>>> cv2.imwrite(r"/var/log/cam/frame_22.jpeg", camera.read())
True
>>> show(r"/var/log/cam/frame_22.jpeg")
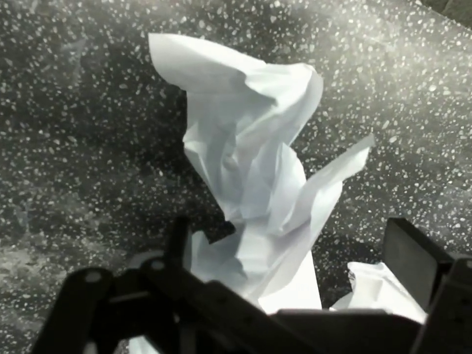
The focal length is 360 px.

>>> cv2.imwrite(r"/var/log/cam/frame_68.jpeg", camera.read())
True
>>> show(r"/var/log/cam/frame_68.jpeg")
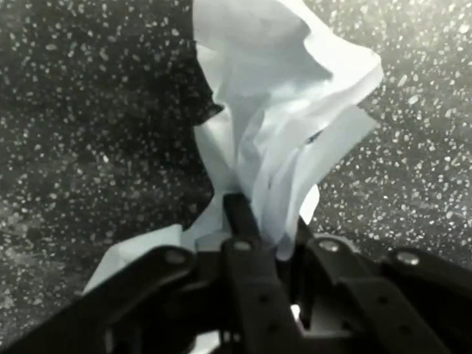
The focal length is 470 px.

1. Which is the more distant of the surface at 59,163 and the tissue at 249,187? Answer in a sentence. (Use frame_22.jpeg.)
The surface at 59,163 is farther.
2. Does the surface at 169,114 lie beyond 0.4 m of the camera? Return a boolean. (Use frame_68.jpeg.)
false
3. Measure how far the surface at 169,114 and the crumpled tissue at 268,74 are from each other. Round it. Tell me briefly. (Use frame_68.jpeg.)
Around 0.05 m.
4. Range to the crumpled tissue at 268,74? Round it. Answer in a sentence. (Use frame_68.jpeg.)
It's about 0.15 m away.
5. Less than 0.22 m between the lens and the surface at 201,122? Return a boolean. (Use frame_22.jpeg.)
true
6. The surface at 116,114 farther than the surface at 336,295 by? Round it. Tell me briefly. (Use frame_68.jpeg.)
Roughly 0.07 m farther from the camera.
